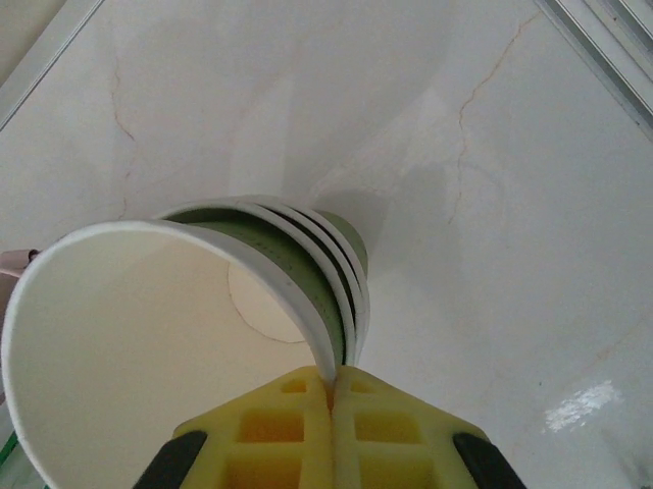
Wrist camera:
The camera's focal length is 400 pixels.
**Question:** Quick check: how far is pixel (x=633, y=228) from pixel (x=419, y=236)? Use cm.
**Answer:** I'd say 11.7 centimetres.

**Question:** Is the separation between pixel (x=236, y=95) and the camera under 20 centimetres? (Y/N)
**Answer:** N

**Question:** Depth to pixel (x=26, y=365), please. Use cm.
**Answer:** It's 10.3 centimetres away.

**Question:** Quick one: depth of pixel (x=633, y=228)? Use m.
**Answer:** About 0.222 metres from the camera.

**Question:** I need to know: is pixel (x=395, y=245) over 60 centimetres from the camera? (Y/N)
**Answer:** N

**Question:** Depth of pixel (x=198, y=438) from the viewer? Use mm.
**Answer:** That's 62 millimetres.

